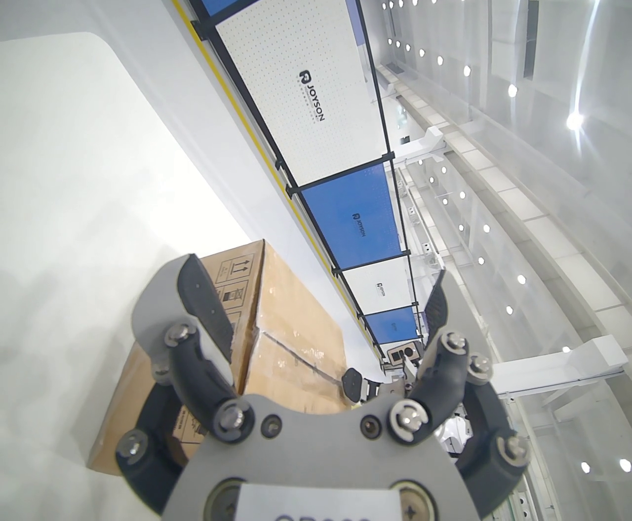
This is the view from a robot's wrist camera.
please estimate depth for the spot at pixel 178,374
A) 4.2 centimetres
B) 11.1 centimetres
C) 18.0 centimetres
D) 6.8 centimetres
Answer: D) 6.8 centimetres
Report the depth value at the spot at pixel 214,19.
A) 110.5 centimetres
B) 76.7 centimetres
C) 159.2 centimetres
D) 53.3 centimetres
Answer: C) 159.2 centimetres
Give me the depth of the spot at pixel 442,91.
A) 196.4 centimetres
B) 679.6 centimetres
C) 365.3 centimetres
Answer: B) 679.6 centimetres
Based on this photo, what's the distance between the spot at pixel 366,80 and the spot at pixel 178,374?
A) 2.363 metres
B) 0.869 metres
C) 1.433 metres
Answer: A) 2.363 metres
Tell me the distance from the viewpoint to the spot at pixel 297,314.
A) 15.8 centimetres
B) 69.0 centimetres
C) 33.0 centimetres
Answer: C) 33.0 centimetres
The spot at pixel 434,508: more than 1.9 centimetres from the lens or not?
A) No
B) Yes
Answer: B) Yes
